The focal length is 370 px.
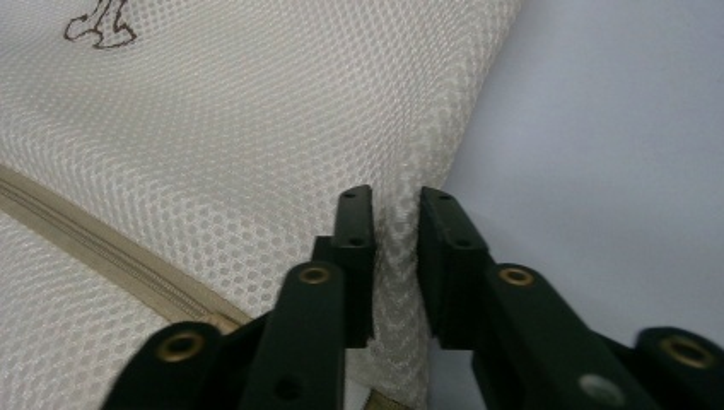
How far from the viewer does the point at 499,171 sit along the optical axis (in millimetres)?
126

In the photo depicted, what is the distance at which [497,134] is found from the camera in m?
0.13

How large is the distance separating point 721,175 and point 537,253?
65mm

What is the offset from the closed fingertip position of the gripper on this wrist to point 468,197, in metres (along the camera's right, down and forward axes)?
(0.027, -0.009, 0.010)

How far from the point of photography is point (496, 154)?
129 mm

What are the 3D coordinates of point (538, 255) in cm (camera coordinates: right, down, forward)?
(5.4, 1.5, 11.3)

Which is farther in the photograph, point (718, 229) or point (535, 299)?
point (718, 229)

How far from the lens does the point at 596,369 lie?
0.05 meters

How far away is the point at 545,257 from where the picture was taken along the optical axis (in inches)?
4.42

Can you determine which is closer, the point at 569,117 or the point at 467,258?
the point at 467,258

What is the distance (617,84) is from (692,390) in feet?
0.40

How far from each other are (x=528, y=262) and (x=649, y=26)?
11.3 cm

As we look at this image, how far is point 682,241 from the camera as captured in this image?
4.31 inches

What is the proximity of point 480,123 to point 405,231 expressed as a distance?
0.06 metres

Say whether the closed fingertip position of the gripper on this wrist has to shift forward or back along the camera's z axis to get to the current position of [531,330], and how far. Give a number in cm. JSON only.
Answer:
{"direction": "back", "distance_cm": 5.8}

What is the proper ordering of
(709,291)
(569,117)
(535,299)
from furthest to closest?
1. (569,117)
2. (709,291)
3. (535,299)

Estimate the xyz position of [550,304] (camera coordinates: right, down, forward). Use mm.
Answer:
(31, 16, 60)

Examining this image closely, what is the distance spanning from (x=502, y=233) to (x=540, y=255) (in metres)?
0.01

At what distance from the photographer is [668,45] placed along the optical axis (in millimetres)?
141

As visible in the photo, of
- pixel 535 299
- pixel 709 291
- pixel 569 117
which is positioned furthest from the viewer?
pixel 569 117

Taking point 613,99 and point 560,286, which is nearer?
point 560,286

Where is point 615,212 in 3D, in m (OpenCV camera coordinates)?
(0.080, 0.003, 0.115)

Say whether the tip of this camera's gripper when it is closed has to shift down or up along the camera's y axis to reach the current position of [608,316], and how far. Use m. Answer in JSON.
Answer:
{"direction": "down", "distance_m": 0.025}

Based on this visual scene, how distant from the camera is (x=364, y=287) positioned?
0.08 meters

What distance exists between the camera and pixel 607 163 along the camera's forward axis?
12.3 cm

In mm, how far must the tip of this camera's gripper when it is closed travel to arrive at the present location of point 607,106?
92

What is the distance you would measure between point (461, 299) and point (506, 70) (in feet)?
0.34
